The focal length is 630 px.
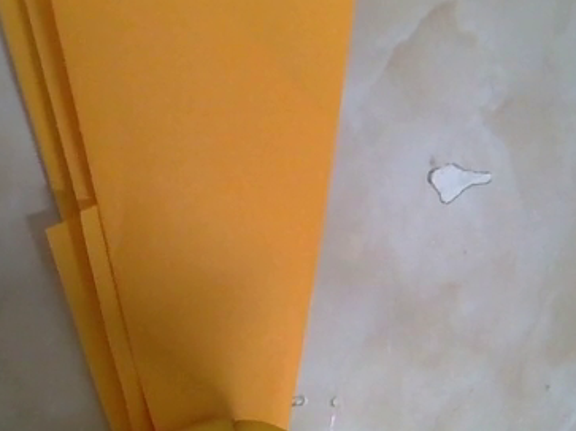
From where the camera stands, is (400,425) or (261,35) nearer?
(261,35)

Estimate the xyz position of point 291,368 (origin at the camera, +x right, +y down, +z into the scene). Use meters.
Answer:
(0.000, 0.024, 0.097)

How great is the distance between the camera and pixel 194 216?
0.081 m

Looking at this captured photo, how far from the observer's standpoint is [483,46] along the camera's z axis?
115 mm

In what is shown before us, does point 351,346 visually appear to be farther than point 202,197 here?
Yes

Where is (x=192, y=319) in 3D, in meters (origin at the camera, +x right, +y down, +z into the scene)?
(-0.013, 0.014, 0.083)

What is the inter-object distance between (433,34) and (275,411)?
67 mm

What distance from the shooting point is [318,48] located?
3.60 inches

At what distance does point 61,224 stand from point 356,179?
0.157ft

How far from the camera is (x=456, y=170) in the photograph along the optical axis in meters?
0.115

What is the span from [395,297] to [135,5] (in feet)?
0.217

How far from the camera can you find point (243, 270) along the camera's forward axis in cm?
8.7

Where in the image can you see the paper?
[208, 80]

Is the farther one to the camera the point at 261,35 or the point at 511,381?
the point at 511,381

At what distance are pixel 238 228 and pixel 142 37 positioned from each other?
2.8 cm

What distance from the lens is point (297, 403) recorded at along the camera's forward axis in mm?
101

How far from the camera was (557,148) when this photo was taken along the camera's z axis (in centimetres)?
13.3

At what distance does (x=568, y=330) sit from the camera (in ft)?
0.478
